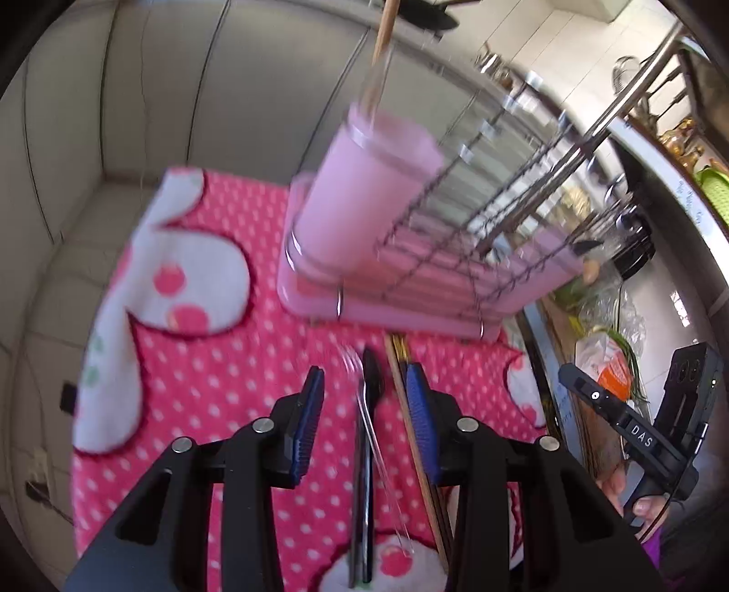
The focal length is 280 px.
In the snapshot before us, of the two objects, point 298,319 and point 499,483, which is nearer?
point 499,483

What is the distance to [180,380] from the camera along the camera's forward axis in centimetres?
16.2

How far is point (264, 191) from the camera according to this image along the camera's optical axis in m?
0.290

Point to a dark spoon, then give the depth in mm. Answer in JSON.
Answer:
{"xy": [371, 382], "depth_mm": 223}

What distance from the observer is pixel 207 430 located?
15.4 cm

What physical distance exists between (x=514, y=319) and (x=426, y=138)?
0.346 meters

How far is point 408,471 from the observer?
0.205 m

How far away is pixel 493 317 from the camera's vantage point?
0.983 feet

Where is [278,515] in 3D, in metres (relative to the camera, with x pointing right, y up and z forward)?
(-0.059, -0.144, 0.141)

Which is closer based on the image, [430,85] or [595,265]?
[595,265]

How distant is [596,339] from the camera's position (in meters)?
0.379

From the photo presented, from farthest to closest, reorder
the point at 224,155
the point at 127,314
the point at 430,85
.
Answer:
the point at 224,155
the point at 430,85
the point at 127,314

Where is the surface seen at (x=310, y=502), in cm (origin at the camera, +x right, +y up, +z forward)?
(-3.9, -14.2, 15.7)

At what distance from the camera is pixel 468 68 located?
0.575 meters

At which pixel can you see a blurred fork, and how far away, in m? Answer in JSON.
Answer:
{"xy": [364, 410], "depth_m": 0.210}

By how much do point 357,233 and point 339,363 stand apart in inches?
4.43

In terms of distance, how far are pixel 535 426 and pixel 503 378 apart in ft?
0.284

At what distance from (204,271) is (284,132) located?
0.709 meters

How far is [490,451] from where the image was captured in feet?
0.206
